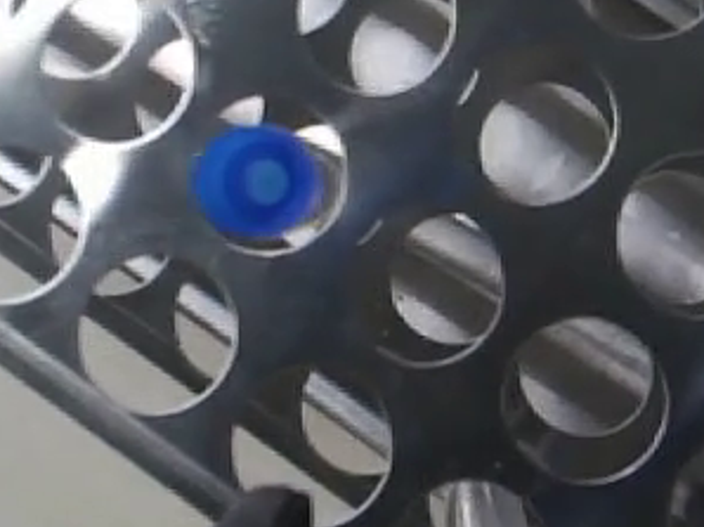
(1) How far off is the surface at <183, 43> from whoever took this picture?
(A) 0.279 m (B) 0.165 m (C) 0.098 m
Solution: (B) 0.165 m
(2) If I'm looking through this camera, how far away is the surface at <119, 138>?
(A) 0.168 m (B) 0.322 m
Solution: (A) 0.168 m
(3) From the camera, how far is the surface at <55, 150>?
(A) 0.167 m (B) 0.502 m (C) 0.241 m (D) 0.348 m
Solution: (A) 0.167 m
(4) distance from camera to the surface at <173, 289>?
(A) 0.509 m (B) 0.100 m (C) 0.172 m (D) 0.296 m
Solution: (C) 0.172 m
(5) Does the gap between the lens and the surface at <473, 126> exceed 0.32 m?
(A) No (B) Yes
Solution: (A) No
(6) The surface at <303, 121>: less than 0.3 m from camera?
(A) Yes (B) No
Solution: (A) Yes
(7) depth from camera for the surface at <646, 350>
(A) 0.629 m (B) 0.151 m (C) 0.074 m (D) 0.308 m
Solution: (B) 0.151 m
